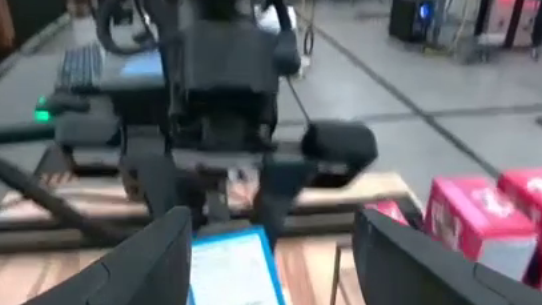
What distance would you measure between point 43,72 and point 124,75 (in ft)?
1.357

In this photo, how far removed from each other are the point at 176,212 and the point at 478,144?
124.76 inches

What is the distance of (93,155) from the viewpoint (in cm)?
24.2

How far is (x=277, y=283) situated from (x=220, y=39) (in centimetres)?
12.0

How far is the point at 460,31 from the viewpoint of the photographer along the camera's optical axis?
4.746m

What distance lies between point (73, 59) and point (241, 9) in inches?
44.14

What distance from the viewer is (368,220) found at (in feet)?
0.330

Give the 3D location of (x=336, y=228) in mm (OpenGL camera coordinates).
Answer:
(106, -126, -729)

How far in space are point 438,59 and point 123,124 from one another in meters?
4.788

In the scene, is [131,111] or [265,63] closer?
[265,63]

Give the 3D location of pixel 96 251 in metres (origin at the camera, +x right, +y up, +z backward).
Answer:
(-0.281, -0.158, -0.672)

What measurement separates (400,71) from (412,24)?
1062mm

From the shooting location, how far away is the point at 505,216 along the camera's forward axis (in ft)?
1.055

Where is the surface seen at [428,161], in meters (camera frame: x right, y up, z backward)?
(0.961, -0.058, -2.759)

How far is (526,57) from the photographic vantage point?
4645 mm

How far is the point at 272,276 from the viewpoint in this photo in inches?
8.07

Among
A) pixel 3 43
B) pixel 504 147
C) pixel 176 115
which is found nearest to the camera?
pixel 176 115

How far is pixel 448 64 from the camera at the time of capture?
444.0cm

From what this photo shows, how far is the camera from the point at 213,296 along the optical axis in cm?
19.6

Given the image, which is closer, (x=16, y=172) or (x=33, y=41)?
(x=16, y=172)

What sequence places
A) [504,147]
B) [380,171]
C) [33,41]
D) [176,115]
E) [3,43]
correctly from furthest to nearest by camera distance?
[33,41] > [3,43] > [504,147] > [380,171] > [176,115]

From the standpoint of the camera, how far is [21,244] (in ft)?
2.161

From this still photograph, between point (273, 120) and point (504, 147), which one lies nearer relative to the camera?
point (273, 120)
